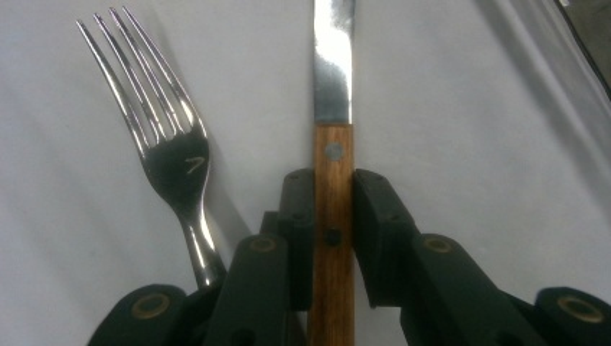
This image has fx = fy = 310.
**Please tell me the depth of the surface at 319,287 as seen from the camera.**
3.4 inches.

**What's the z-distance of the surface at 551,68 from the camera?**
About 4.6 inches.

**Is the surface at 45,98 less than 8 inches away from where the picture was taken? True or false?**
true

**Can you tell me which is farther away, the surface at 49,287 or the surface at 270,237?**
The surface at 49,287 sits farther back.

**Give me the range from the camera to the surface at 546,156.**
It's about 4.6 inches away.

